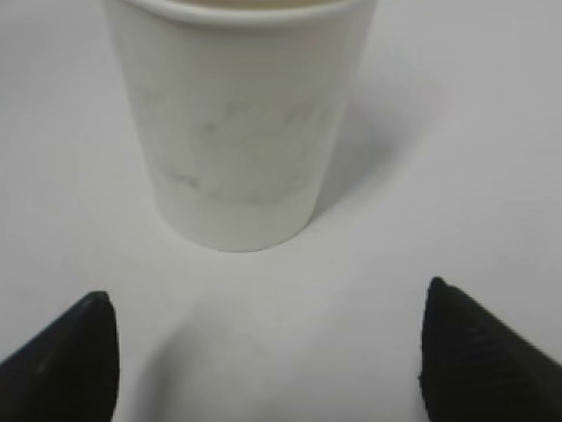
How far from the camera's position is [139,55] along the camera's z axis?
5.07 inches

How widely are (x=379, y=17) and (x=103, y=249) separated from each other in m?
0.18

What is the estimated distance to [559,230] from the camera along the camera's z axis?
0.19 m

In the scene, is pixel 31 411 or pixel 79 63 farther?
pixel 79 63

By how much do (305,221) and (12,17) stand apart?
17.4 centimetres

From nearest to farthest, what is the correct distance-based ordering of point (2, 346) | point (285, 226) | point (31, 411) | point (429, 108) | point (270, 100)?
point (31, 411), point (270, 100), point (2, 346), point (285, 226), point (429, 108)

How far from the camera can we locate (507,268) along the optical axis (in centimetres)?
17.7

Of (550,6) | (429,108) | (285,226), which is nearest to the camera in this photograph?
(285,226)

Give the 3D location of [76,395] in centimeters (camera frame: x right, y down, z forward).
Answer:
(-3.3, 3.0, 9.6)

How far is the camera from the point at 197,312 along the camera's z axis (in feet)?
0.53

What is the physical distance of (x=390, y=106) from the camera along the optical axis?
0.759ft

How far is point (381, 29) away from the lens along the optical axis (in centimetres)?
27.2

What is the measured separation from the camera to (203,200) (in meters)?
0.16

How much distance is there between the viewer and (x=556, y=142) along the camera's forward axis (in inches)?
8.70

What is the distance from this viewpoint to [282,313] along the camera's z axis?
16.2cm

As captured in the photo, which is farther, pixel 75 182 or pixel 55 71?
pixel 55 71

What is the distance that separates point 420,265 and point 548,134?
0.09 metres

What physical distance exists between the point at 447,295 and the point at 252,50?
0.06m

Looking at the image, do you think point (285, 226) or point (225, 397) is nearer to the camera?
point (225, 397)

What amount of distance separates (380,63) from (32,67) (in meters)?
0.14

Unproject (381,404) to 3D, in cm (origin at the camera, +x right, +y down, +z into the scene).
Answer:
(2.5, 4.8, 14.5)

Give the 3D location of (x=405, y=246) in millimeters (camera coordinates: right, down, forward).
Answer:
(39, 11, 181)

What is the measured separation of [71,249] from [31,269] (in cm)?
1.2
